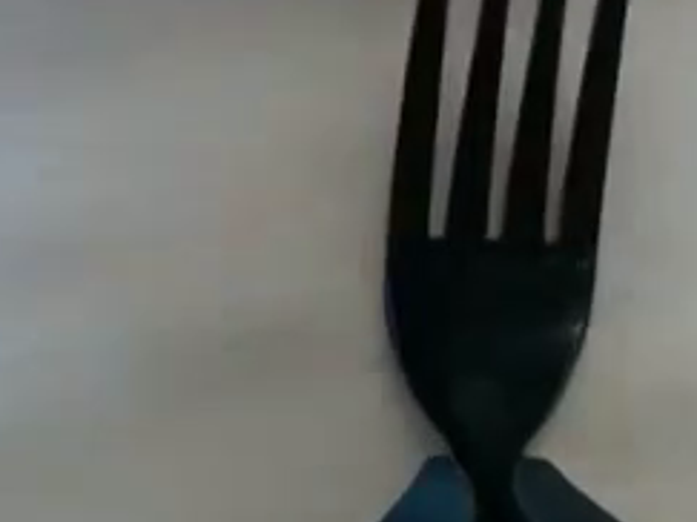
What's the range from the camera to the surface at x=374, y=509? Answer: 100 mm
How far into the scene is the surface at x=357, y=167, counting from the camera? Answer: 98 mm
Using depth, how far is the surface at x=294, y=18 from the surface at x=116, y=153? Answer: 22 mm
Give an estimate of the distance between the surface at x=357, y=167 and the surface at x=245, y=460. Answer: 33 mm
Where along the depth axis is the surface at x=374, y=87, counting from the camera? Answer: 97 mm
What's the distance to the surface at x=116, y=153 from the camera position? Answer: 96 mm
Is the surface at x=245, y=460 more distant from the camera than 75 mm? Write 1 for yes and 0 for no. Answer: 1
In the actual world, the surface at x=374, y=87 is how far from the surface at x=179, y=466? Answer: 44 mm
